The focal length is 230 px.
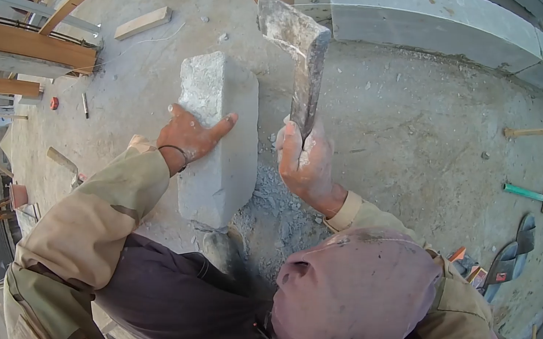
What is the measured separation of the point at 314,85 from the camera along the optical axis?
0.217 metres

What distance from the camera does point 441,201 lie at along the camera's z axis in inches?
18.61

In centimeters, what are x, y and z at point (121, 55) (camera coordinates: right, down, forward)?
(-60.3, -45.2, 67.9)

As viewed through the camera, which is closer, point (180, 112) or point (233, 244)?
point (180, 112)

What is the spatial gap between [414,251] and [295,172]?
0.178 meters

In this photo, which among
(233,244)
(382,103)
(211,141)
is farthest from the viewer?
(233,244)

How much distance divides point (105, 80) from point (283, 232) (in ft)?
3.006

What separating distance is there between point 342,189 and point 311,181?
8.0 centimetres

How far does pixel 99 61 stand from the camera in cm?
72.2

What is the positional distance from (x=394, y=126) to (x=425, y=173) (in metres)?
0.148

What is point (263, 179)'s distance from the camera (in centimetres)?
57.9

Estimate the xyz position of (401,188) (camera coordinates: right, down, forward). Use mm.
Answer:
(324, 52, 497)

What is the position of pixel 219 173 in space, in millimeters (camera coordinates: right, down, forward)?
(-92, 7, 392)

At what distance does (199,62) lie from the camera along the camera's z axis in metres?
0.376

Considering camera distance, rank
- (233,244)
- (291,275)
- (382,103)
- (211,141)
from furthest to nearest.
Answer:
(233,244) → (382,103) → (211,141) → (291,275)

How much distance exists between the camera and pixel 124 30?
0.630m

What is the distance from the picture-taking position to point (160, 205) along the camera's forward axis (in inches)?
27.10

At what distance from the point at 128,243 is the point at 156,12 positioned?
2.519 feet

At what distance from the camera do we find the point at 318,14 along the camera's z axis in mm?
494

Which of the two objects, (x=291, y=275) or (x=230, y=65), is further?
(x=230, y=65)

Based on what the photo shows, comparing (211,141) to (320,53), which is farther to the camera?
(211,141)

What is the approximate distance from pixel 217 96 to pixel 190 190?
0.182 metres

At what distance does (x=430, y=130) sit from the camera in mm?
463
